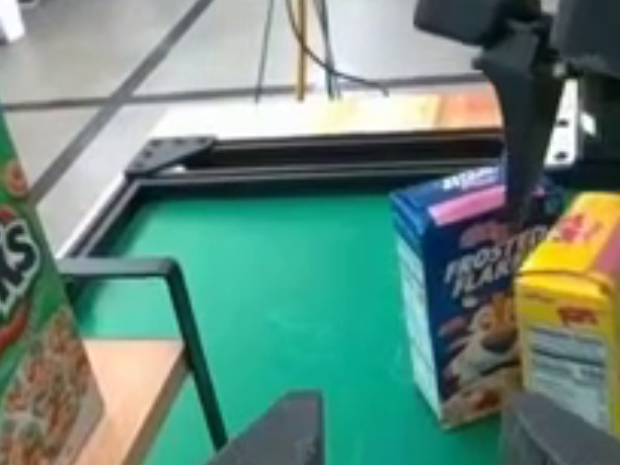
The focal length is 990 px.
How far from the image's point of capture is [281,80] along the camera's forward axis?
10.337 ft

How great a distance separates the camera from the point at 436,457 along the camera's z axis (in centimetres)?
48.6

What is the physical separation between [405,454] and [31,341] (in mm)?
256

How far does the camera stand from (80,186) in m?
2.746

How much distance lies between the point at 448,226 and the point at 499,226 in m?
0.024

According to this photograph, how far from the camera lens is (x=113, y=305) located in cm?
65.1

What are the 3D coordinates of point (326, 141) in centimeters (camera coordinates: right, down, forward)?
(1.3, -7.1, 78.1)

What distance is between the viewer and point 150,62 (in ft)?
11.338

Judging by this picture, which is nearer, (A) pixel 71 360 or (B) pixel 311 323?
(A) pixel 71 360

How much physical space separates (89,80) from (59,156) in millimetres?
562

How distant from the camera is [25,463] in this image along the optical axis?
278 mm

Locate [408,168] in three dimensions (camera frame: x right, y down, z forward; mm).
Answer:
(73, -47, 732)

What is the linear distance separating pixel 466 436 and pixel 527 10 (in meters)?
0.216

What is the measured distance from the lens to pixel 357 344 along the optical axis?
574mm

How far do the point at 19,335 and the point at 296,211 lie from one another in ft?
1.478

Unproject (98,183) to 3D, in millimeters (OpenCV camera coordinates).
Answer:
(-584, -133, 2746)

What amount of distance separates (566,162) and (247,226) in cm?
22.9

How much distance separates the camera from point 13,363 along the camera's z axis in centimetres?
27.4

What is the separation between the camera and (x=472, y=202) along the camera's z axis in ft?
1.483
